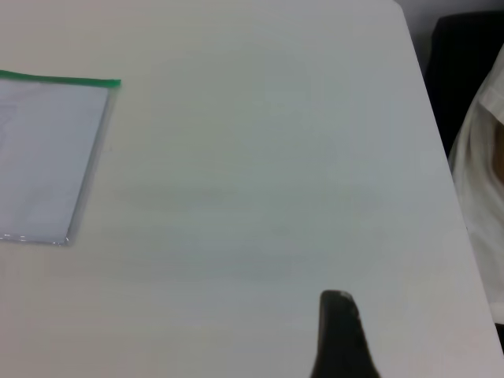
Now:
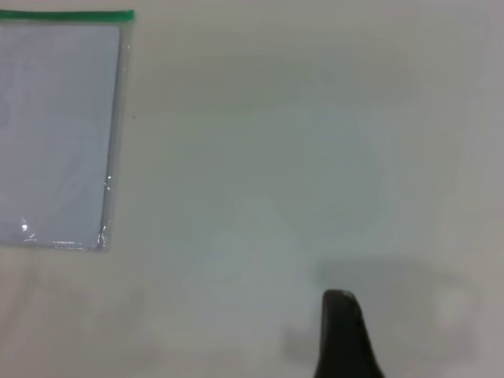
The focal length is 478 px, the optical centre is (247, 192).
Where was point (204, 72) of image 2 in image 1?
[172, 122]
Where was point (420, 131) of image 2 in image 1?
[337, 170]
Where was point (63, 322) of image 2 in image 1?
[19, 307]
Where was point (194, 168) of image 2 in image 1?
[157, 187]
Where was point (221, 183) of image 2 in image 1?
[179, 199]
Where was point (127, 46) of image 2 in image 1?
[112, 102]
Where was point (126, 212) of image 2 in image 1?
[94, 217]
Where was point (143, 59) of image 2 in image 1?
[124, 110]
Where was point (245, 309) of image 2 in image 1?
[192, 297]
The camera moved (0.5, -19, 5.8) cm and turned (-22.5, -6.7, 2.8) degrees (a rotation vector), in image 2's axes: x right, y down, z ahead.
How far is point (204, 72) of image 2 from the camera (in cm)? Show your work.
Same point in image 1: (172, 122)
Lens distortion: small
With the camera's turn undone = (172, 122) rotated by (22.5, 6.7, -2.8) degrees = (214, -88)
Disparity in y = -88 - 72 = -160 px
Pixels from centre = -88 - 192 = -280 px
Depth = (focal length · move down - pixels from centre · move ahead) / disparity = (478 · (-19) - (-280) · 5.8) / (-160) = (-9082 - (-1624)) / (-160) = -7458 / (-160) = 46.6 cm
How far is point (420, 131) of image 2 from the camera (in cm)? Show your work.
Same point in image 1: (337, 170)
Lens distortion: small
With the camera's turn undone = (337, 170) rotated by (22.5, 6.7, -2.8) degrees = (404, -43)
Disparity in y = -43 - 131 = -174 px
Pixels from centre = -43 - 192 = -235 px
Depth = (focal length · move down - pixels from centre · move ahead) / disparity = (478 · (-19) - (-235) · 5.8) / (-174) = (-9082 - (-1363)) / (-174) = -7719 / (-174) = 44.4 cm
